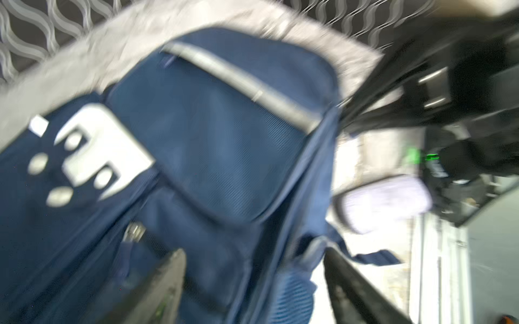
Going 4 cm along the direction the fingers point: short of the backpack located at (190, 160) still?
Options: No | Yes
Yes
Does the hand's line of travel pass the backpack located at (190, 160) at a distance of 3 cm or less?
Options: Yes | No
No
